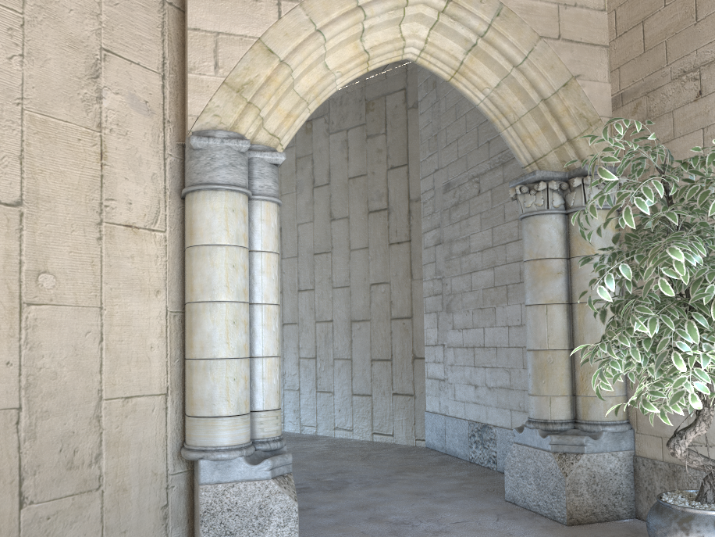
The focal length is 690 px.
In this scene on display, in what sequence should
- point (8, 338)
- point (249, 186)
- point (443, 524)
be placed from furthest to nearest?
point (443, 524) > point (249, 186) > point (8, 338)

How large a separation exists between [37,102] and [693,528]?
103 inches

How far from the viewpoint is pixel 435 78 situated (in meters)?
5.74

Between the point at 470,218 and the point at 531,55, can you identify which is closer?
the point at 531,55

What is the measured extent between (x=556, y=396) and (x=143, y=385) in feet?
6.50

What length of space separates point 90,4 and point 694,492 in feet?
9.44

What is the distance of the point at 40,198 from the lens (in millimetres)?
2447

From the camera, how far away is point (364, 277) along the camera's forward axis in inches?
251

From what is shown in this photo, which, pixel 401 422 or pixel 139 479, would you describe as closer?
pixel 139 479

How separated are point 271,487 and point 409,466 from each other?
226 centimetres

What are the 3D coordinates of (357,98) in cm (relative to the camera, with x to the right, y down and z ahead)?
(0, -160, 660)

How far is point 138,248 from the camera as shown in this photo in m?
2.81

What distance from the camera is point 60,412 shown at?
244 centimetres

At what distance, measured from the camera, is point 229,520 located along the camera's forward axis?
273 centimetres

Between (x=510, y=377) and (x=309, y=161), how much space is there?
11.3 feet

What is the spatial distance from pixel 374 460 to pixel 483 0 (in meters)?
3.27

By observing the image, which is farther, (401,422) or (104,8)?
(401,422)

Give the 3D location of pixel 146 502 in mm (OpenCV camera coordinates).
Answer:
(-843, 935, 2734)

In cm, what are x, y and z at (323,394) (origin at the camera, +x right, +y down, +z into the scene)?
(-33, 122, 666)

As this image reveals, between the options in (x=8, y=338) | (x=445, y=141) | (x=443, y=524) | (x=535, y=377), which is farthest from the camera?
(x=445, y=141)

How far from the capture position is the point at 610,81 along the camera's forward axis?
3.60 metres

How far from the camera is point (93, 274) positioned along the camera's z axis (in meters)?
2.61

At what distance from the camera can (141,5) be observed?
2.93 m
